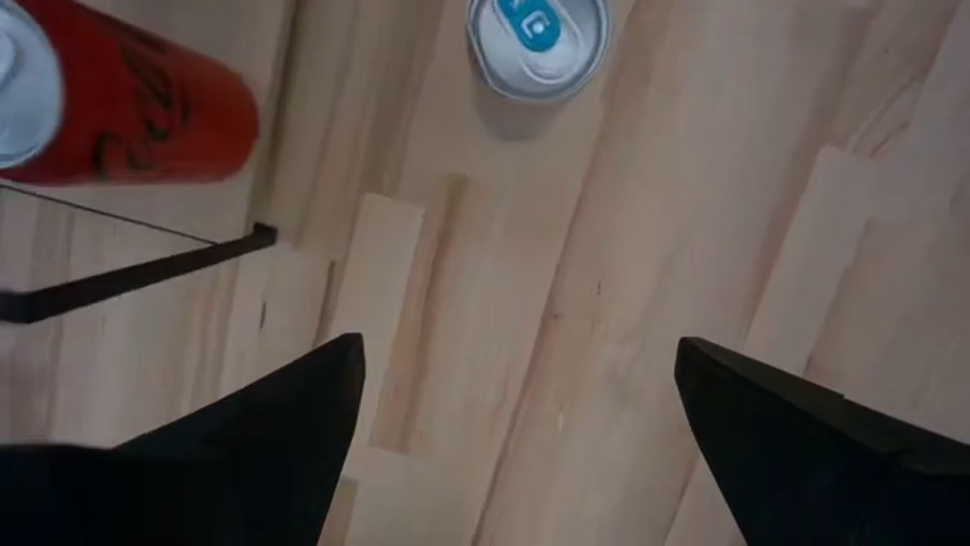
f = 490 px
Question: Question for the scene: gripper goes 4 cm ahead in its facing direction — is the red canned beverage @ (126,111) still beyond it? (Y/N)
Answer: Y

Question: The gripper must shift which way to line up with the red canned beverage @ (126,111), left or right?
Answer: left

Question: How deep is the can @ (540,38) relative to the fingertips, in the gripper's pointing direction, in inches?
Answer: 3.7

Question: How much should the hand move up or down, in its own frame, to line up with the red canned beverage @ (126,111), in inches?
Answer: up by 2.0

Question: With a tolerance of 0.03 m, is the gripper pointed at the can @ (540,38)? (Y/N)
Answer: N

